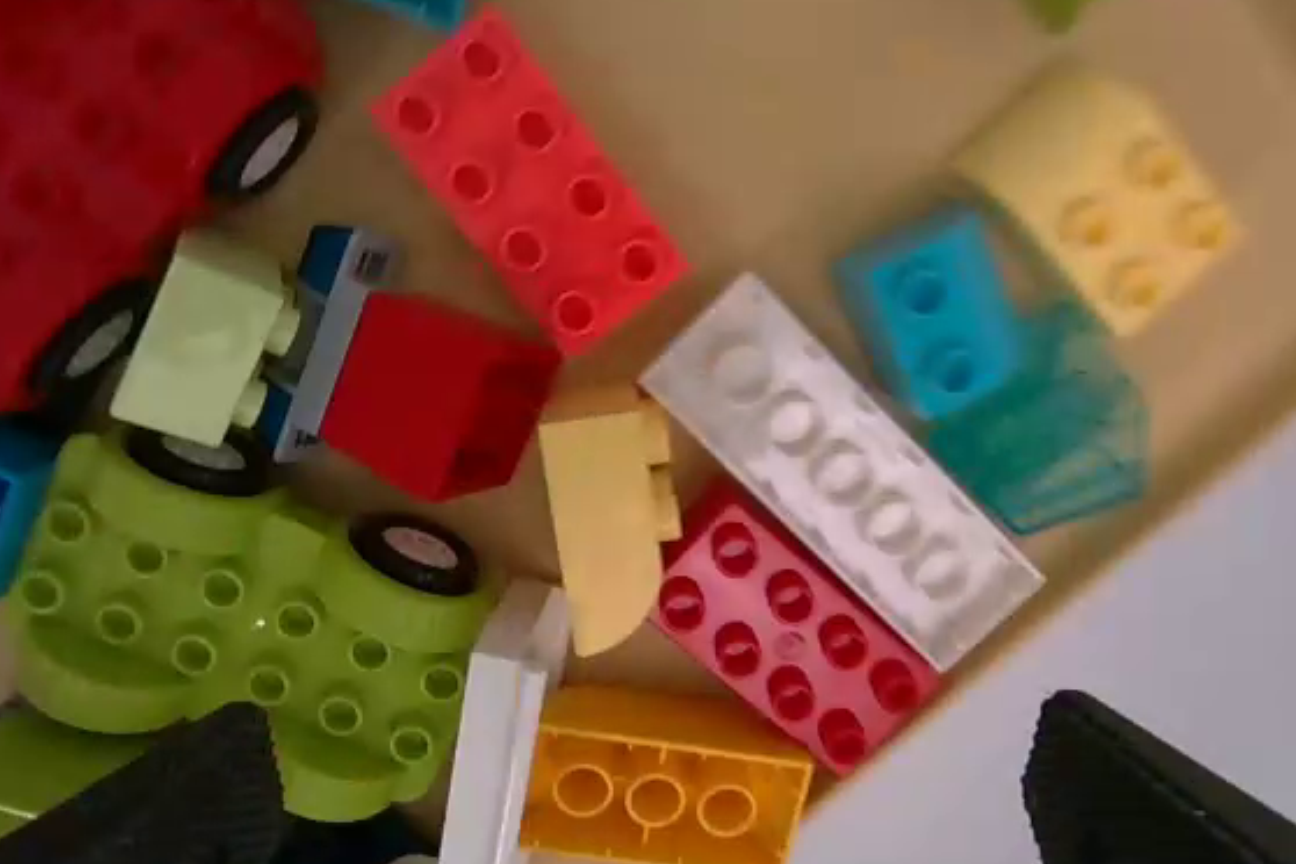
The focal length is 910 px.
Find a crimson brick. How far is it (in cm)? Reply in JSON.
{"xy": [788, 630], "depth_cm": 19.7}
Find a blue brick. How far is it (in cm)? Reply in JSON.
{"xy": [927, 310], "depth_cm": 17.4}
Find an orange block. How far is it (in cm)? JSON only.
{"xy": [670, 788], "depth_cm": 20.4}
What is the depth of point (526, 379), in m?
0.188
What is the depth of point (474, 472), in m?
0.184
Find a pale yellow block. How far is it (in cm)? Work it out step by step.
Location: (1099, 191)
Edge pixels: (1023, 101), (1195, 283)
Apparent size = √((1195 − 1023)² + (283 − 101)²) = 250 px
Real size ≈ 5.2 cm
Depth = focal length × real size ÷ apparent size = 910 × 5.2 ÷ 250 = 18.9 cm
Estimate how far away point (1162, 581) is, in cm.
22.6
